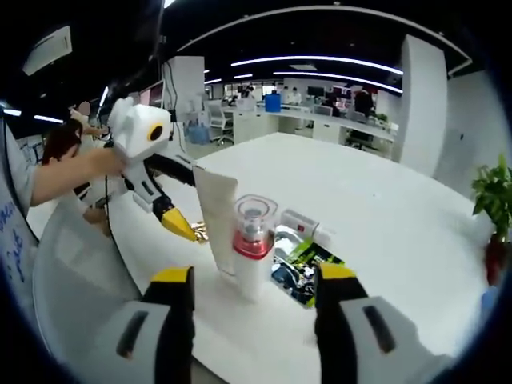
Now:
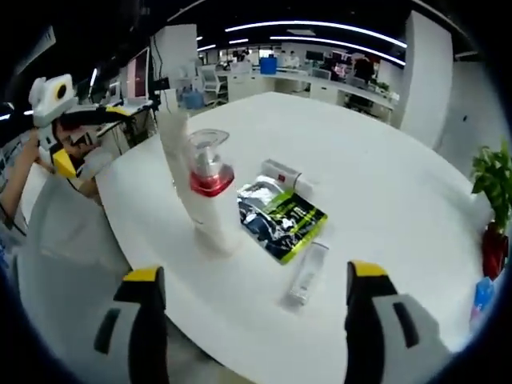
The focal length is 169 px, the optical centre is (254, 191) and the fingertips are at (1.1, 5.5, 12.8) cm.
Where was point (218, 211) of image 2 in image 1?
[259, 270]
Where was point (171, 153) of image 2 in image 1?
[210, 211]
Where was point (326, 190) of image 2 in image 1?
[342, 238]
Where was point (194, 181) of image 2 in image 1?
[237, 243]
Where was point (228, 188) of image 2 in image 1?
[270, 251]
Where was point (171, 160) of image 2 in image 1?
[209, 217]
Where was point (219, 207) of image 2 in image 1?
[260, 267]
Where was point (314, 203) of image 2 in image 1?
[331, 251]
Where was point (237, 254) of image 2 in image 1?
[264, 301]
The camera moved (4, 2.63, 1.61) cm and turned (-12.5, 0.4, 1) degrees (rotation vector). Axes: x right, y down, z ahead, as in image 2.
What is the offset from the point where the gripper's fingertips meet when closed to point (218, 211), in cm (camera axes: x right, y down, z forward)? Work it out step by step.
In image 1: (259, 270)
Lens distortion: small
Corrected for the turn = (259, 270) rotated by (12.5, -0.4, -1) degrees = (258, 229)
Shift in x = 258 - 218 = 40 px
Pixels from centre = 258 - 254 = 4 px
Depth = (focal length * move right - pixels from centre * move ahead) / shift = (169 * 4 - 4 * 1.61) / 40 = (676 - 6.44) / 40 = 669.56 / 40 = 16.7 cm
Right of the camera: about -3.7 cm
Down from the camera: about 2.1 cm
From the fingertips = (right, down, depth) - fingertips = (-3.7, 2.1, 16.7) - (1.1, 5.5, 12.8) = (-4.8, -3.4, 3.9) cm
Between the fingers? no
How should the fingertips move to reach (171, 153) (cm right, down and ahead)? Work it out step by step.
In image 1: (210, 211)
Lens distortion: too large to triangulate
Depth: about 16.1 cm
Right of the camera: about -8.9 cm
Down from the camera: about -4.0 cm
From the fingertips = (right, down, depth) - fingertips = (-8.9, -4.0, 16.1) - (1.1, 5.5, 12.8) = (-10.0, -9.5, 3.3) cm
Between the fingers? no
